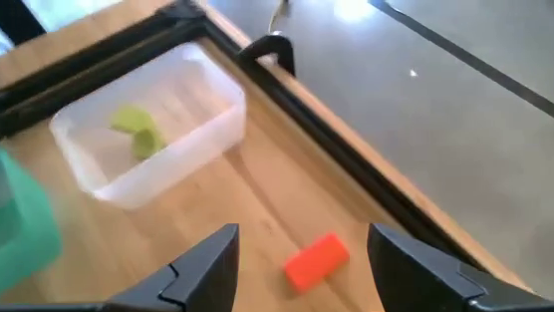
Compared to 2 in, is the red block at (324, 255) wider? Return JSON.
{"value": false}
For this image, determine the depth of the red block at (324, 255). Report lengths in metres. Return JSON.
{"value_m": 0.307}
